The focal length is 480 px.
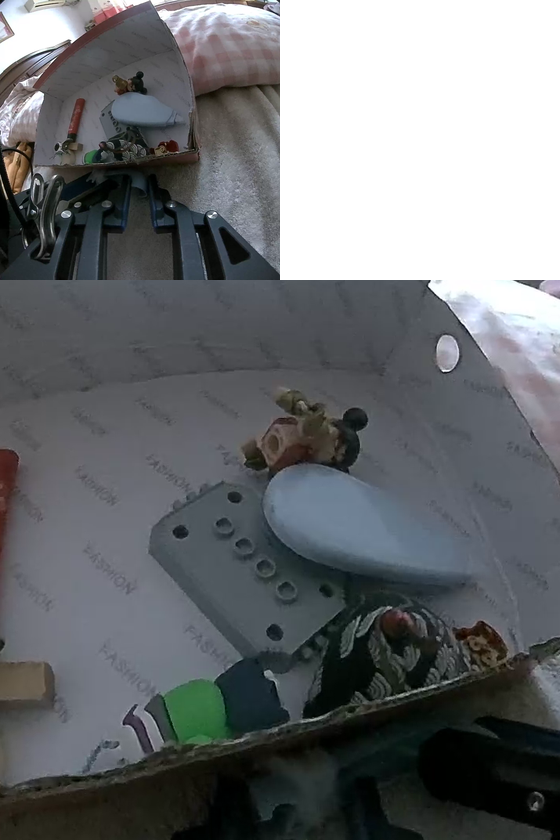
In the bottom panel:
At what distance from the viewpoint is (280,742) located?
9.6 cm

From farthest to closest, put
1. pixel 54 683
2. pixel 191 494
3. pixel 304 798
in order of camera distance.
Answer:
pixel 191 494 > pixel 54 683 > pixel 304 798

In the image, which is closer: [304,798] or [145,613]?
[304,798]

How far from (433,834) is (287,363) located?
20.1 centimetres

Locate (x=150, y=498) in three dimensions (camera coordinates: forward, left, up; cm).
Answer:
(16.5, 4.5, 2.3)

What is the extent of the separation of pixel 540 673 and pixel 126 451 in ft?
0.587

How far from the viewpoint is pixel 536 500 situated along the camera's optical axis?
0.155m

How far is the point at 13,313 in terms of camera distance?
0.144 m

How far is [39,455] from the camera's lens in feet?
0.549

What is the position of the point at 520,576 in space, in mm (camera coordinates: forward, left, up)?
(167, -91, -3)

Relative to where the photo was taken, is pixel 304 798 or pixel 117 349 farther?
pixel 117 349

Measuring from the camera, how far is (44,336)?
15.9 centimetres

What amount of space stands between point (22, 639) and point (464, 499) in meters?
0.175

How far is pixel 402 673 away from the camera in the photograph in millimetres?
111

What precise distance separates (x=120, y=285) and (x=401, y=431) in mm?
135

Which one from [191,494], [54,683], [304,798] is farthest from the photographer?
[191,494]

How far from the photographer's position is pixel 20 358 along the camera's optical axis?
0.163 meters

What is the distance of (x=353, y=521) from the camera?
0.153m

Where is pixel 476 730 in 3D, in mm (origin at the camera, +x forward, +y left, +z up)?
(120, -55, -46)

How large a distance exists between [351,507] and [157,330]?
0.359ft

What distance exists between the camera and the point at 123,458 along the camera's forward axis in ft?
0.567
